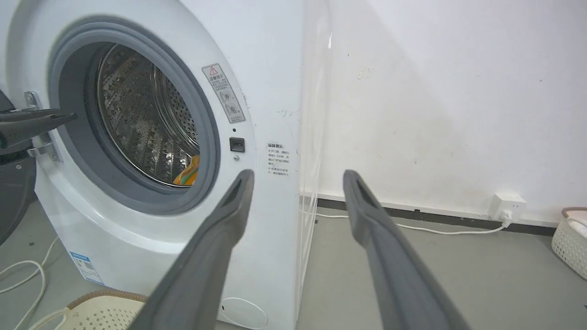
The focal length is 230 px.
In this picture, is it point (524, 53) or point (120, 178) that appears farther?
point (524, 53)

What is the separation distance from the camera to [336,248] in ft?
2.538

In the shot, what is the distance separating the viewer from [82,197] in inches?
18.85

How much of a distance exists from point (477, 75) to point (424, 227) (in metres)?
0.548

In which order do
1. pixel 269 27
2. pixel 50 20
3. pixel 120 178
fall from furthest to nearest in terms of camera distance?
pixel 120 178
pixel 50 20
pixel 269 27

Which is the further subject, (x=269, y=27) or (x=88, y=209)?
(x=88, y=209)

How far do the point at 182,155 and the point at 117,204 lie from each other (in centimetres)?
21.8

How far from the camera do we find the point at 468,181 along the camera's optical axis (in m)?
0.787

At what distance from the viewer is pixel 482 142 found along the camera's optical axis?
72.7 cm

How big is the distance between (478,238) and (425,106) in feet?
1.737

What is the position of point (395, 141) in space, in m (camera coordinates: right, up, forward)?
(0.371, 0.073, 0.789)

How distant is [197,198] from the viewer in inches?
15.67

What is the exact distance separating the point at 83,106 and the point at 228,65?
0.370 meters

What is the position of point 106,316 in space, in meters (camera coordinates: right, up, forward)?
(-0.408, -0.342, 0.473)

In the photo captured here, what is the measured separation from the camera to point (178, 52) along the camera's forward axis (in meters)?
0.298

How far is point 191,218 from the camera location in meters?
0.426

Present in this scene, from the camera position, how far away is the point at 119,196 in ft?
1.468

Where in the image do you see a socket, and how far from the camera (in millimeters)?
(506,204), 759 millimeters
